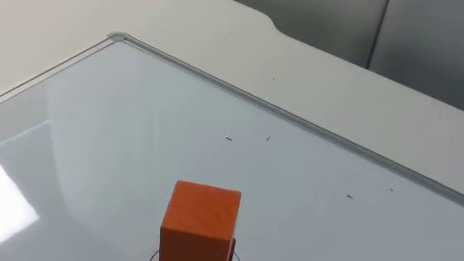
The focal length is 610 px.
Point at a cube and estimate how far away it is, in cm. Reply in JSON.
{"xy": [198, 225], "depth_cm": 41.9}
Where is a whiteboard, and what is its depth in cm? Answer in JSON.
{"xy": [32, 201], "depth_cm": 57.6}
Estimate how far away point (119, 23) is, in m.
0.83
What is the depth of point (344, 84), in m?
0.75
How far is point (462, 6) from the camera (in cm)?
71.7
